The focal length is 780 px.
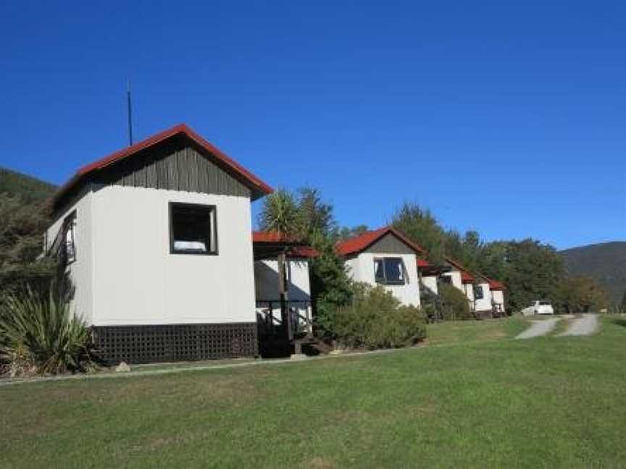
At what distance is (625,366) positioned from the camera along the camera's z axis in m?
16.8

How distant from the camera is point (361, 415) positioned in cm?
1130

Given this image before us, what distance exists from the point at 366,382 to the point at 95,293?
9.38 meters

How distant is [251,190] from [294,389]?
11.2 meters

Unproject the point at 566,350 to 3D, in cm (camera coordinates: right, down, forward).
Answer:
(622, 285, 1908)

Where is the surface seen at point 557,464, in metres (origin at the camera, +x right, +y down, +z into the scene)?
(3.03, 2.85, 9.66)

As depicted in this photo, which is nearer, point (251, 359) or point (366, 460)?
point (366, 460)

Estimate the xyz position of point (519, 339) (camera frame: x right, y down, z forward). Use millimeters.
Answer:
(5976, 3045, 22500)

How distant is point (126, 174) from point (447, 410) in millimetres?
12560

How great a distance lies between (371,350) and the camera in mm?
24656

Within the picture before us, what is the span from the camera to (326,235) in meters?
30.9

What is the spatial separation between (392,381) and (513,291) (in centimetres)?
6856

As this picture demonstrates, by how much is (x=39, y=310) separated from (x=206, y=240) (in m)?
5.73

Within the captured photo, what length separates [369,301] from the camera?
87.7ft

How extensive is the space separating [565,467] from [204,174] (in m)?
15.1

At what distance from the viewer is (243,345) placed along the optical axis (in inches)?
883

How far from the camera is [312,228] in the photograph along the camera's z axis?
100 feet

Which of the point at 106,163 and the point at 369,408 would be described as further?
the point at 106,163

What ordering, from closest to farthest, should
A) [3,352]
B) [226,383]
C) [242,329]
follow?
[226,383] → [3,352] → [242,329]

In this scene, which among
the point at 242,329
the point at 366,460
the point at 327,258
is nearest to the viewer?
the point at 366,460

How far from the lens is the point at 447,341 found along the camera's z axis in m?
27.4

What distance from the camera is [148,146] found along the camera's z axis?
2123cm

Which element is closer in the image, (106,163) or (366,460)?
(366,460)
